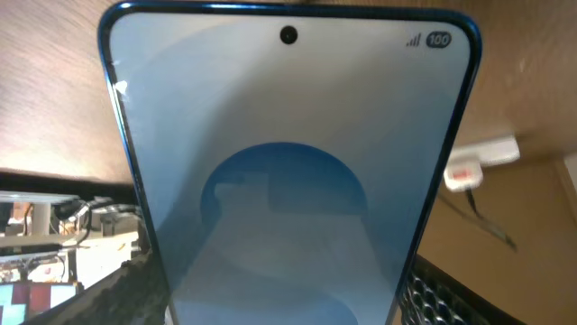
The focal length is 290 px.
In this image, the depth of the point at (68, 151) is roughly 269 millimeters.
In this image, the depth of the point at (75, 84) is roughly 170 millimeters.
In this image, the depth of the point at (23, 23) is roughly 125 millimeters.
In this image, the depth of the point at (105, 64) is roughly 61 millimeters.
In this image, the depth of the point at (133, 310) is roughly 80 millimeters.
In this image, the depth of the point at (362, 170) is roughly 70 millimeters.
